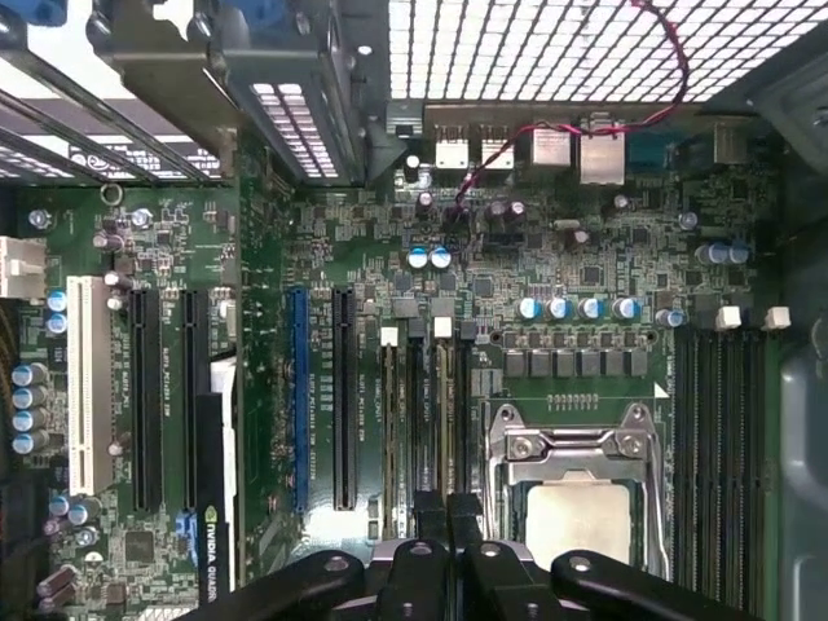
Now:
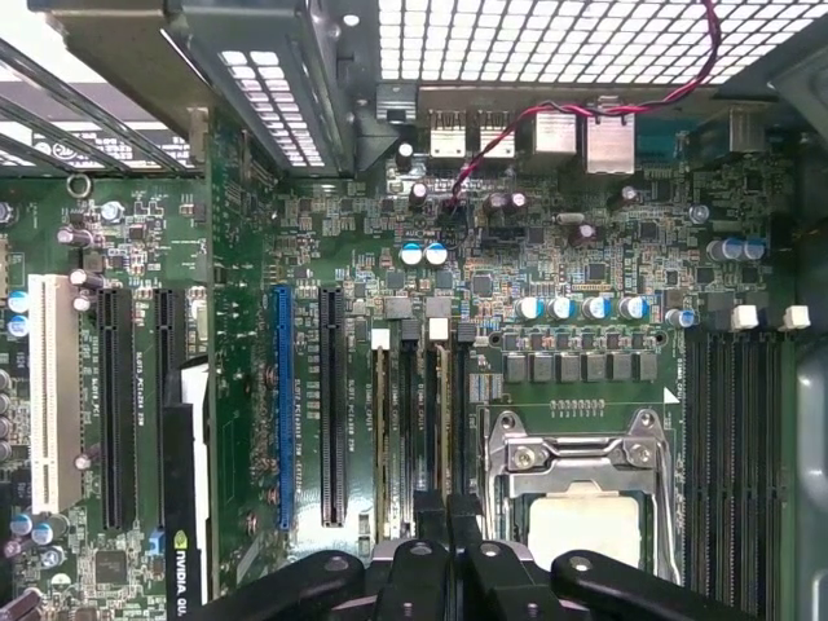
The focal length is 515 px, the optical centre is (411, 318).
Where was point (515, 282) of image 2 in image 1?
[514, 284]
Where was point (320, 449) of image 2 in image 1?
[332, 439]
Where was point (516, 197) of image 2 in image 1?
[515, 205]
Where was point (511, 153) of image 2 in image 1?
[511, 164]
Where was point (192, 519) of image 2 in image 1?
[220, 496]
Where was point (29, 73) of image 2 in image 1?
[83, 101]
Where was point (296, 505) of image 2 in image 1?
[311, 490]
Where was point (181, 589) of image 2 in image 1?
[211, 558]
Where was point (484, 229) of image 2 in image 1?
[485, 235]
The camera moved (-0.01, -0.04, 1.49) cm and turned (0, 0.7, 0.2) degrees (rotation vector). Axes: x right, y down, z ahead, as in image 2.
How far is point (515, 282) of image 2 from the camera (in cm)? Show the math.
Same point in image 1: (514, 284)
Lens distortion: small
Corrected for the turn = (514, 284) rotated by (0, -0.7, -0.2) degrees = (507, 284)
Shift in x = 507 - 515 = -8 px, too small to triangulate
Estimated depth ≈ 20.1 cm
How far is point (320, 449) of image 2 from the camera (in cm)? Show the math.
Same point in image 1: (332, 439)
Lens distortion: small
Corrected for the turn = (332, 439) rotated by (0, -0.7, -0.2) degrees = (326, 440)
Shift in y = 440 - 449 = -9 px, too small to triangulate
Estimated depth ≈ 19.8 cm
